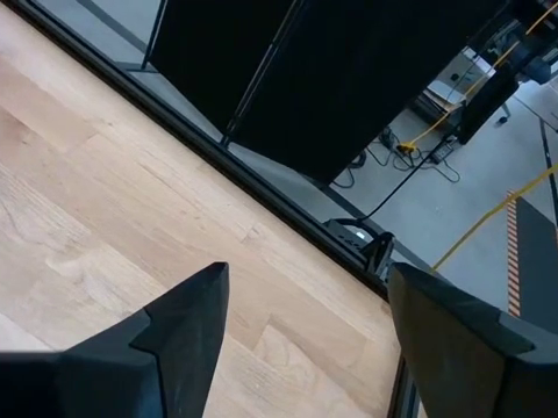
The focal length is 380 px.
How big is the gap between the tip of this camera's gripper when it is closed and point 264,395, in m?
0.270

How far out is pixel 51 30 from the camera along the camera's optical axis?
43.3 centimetres

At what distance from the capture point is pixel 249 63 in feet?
4.748

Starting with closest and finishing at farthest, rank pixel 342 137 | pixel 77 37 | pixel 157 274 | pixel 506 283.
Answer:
pixel 157 274 < pixel 77 37 < pixel 342 137 < pixel 506 283

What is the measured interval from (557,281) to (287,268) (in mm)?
2860

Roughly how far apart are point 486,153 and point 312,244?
326.4 centimetres

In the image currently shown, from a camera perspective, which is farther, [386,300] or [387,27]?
[387,27]

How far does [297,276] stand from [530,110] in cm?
535.9

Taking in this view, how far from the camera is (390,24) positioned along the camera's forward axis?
1.227 m

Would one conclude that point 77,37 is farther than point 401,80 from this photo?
No

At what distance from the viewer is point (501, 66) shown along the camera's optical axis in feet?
8.700

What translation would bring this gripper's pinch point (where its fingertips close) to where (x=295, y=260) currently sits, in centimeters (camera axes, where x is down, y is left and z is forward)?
(4.1, -1.0, 32.6)

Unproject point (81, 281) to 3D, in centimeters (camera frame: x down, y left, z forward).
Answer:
(6.2, 16.7, 31.3)

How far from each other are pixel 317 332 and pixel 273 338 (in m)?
0.054

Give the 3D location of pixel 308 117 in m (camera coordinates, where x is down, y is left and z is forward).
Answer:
(-0.378, -0.123, 1.560)

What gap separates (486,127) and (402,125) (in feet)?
4.511

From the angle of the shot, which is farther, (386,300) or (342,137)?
(342,137)

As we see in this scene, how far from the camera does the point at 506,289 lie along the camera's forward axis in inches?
86.06

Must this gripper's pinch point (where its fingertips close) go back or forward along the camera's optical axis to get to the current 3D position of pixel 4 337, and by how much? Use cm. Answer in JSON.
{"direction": "forward", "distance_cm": 15.7}

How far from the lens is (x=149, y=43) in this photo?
1.699m

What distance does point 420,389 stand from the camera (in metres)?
0.087

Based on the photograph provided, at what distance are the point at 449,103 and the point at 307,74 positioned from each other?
1.912 m

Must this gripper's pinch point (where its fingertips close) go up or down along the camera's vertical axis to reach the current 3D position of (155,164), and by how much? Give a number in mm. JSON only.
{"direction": "up", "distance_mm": 69}

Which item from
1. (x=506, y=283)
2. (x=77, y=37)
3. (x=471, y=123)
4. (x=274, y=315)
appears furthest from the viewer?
(x=471, y=123)

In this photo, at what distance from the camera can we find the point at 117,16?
72.67 inches

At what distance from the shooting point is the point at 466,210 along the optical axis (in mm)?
2485

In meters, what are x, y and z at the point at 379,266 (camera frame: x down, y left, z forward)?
(0.069, -0.121, 0.453)
